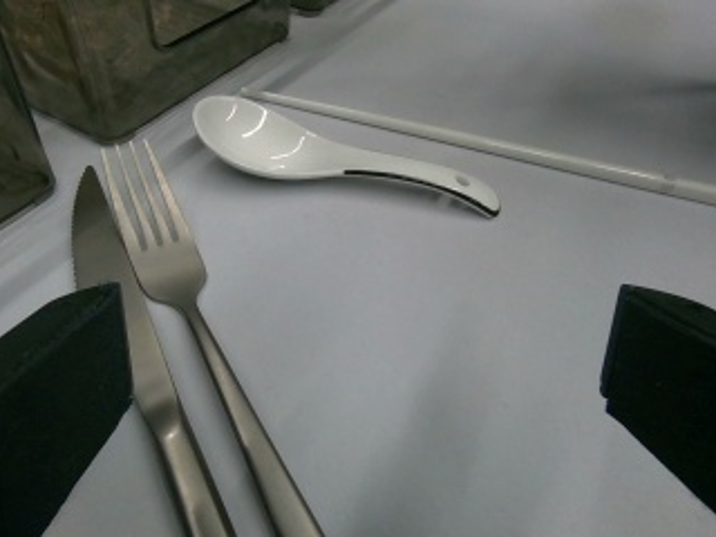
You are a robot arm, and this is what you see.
Looking at the point at <578, 381> and the loose chopstick seen at <520, 153>, the one further back is the loose chopstick seen at <520, 153>.
In this image, the depth of the spoon seen at <318, 153> is roughly 0.216 m.
Between the knife seen at <148, 352> and the fork seen at <171, 269>, the one closer to the camera is the knife.
Of the point at <658, 444> and the point at <81, 45>, the more distant from the viewpoint is the point at <81, 45>.
Measured from the camera, the point at <10, 200> is 0.172 m away.
From where the picture was taken, the point at <470, 133> is about 0.257 m away.
Looking through the camera, the point at <32, 25> is about 0.180 m away.
